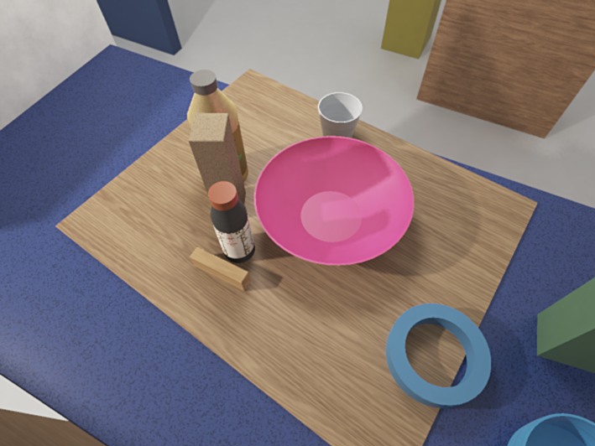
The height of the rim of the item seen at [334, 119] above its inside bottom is 6 cm.
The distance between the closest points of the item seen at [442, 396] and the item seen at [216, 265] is 18 cm.
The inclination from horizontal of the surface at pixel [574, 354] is 90 deg.
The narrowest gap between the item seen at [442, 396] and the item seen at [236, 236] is 20 cm.
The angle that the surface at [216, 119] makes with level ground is 0 deg.
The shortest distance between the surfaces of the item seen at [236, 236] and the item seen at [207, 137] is 3 cm.
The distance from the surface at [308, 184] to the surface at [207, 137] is 19 cm.
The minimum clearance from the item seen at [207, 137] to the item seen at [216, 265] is 6 cm.
